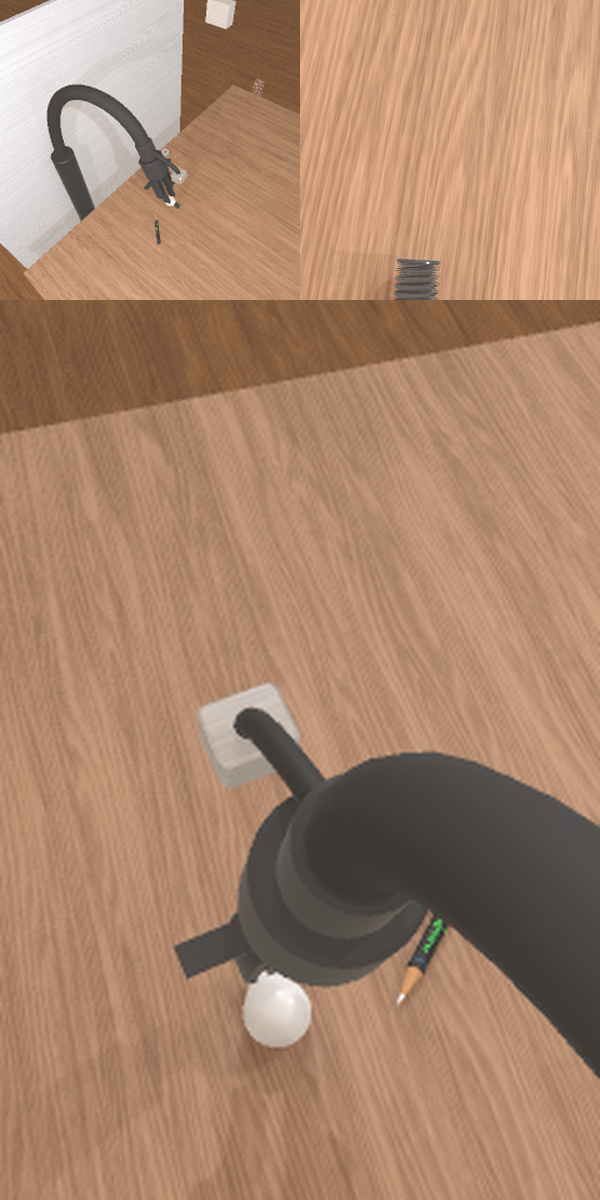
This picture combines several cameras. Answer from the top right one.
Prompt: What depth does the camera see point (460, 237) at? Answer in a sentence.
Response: The camera sees point (460, 237) at a depth of 0.187 meters.

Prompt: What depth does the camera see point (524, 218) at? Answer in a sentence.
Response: The camera sees point (524, 218) at a depth of 0.189 meters.

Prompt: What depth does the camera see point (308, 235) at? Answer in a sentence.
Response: The camera sees point (308, 235) at a depth of 0.186 meters.

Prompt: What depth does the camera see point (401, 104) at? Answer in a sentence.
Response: The camera sees point (401, 104) at a depth of 0.199 meters.

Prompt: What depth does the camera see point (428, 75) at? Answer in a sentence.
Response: The camera sees point (428, 75) at a depth of 0.202 meters.

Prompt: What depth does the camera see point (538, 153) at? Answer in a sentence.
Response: The camera sees point (538, 153) at a depth of 0.195 meters.

